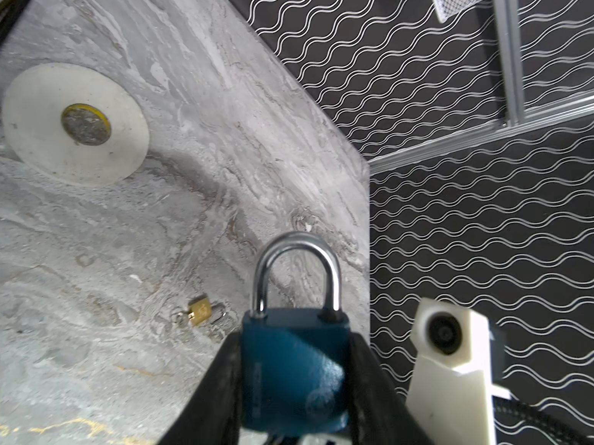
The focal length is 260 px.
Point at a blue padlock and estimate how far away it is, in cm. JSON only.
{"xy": [294, 341], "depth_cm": 8.3}
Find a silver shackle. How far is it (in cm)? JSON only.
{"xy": [294, 240], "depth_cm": 8.5}
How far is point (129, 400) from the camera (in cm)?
26.1
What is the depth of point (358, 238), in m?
0.709
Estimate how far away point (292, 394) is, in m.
0.082
